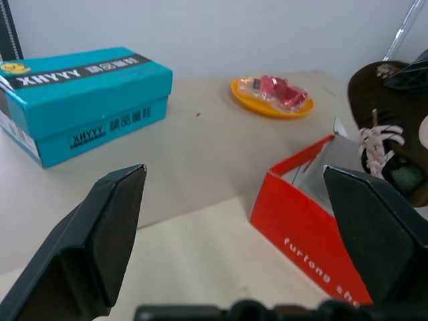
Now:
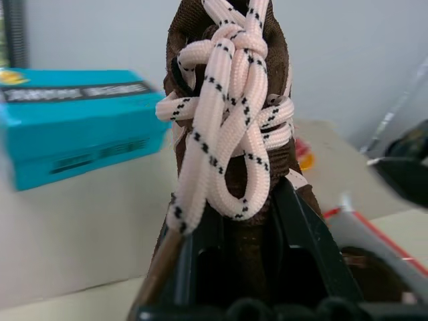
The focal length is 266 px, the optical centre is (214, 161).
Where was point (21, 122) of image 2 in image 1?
[33, 103]
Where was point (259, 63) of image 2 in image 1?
moved
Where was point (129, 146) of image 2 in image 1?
[135, 116]
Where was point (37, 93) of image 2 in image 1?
[41, 78]
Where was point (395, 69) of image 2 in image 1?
out of view
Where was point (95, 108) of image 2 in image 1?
[97, 82]
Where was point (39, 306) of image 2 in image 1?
hidden
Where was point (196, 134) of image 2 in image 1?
moved
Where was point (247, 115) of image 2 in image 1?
moved
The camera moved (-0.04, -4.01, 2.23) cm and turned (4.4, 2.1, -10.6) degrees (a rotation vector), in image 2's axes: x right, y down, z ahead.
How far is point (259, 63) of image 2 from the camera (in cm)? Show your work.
In image 1: it moved, so can't triangulate
Depth by eye ≈ 6.8 cm
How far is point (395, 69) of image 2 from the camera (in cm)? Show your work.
In image 1: out of view, so can't triangulate
Depth by eye ≈ 79.7 cm
